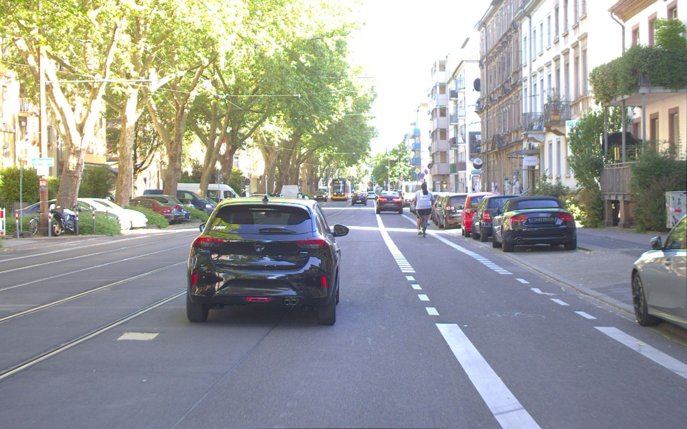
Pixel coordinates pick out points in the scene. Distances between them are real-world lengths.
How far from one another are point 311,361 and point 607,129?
1386 inches

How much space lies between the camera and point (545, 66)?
2819 inches

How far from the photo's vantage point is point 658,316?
14.4 meters

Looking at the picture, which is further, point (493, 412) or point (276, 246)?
point (276, 246)

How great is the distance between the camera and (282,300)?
42.5 feet

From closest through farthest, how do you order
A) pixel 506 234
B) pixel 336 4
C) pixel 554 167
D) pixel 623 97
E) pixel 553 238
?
pixel 553 238 < pixel 506 234 < pixel 623 97 < pixel 336 4 < pixel 554 167

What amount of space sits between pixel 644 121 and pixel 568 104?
47.2 feet

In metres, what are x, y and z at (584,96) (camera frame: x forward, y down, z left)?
(58.20, -5.35, -11.56)

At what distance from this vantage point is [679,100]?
130 feet

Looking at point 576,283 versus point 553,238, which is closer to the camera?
point 576,283

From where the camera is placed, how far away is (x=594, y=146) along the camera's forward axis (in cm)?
4512

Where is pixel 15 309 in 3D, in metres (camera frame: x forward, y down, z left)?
(15.31, 1.23, 4.07)

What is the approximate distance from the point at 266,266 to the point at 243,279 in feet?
0.93

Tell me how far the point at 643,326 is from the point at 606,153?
100ft

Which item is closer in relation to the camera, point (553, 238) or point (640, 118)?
point (553, 238)

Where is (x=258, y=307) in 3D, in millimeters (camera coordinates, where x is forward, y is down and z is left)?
(12984, 1028, 875)

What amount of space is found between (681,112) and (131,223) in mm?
22068

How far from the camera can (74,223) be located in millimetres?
45546

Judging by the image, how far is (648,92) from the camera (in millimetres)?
37113

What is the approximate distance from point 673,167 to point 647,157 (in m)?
7.66

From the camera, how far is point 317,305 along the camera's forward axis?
13249 millimetres

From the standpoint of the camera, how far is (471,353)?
11657 millimetres

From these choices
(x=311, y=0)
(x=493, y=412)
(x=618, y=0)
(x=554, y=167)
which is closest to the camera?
(x=493, y=412)
